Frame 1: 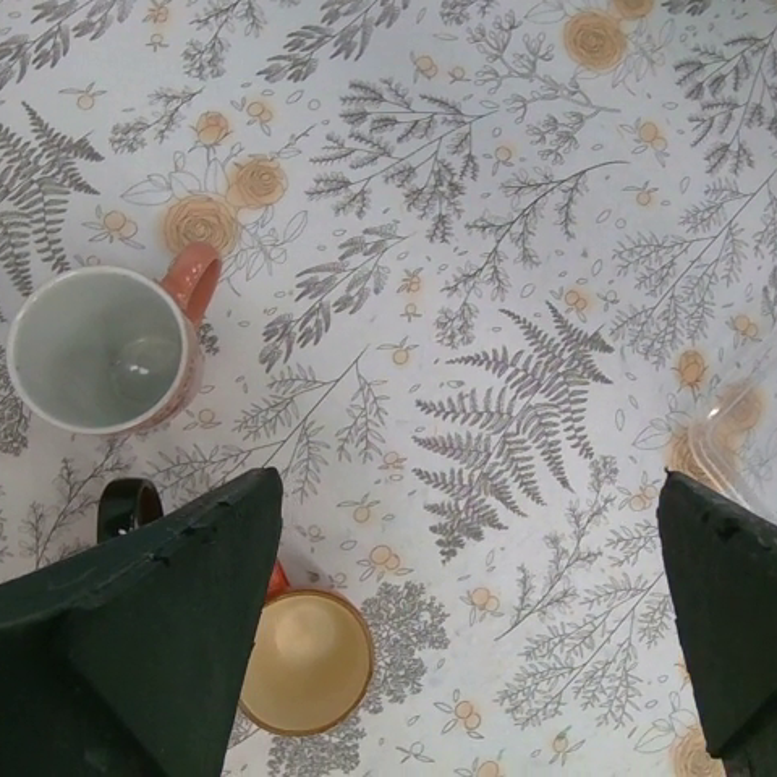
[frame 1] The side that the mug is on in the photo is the left.
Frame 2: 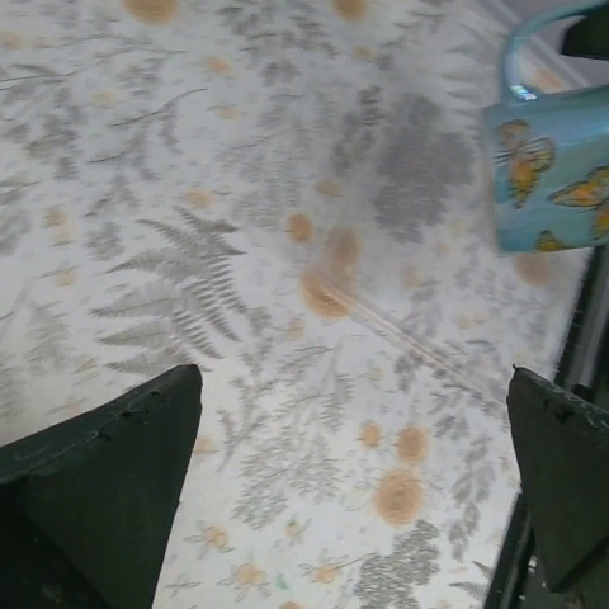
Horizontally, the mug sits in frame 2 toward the right.
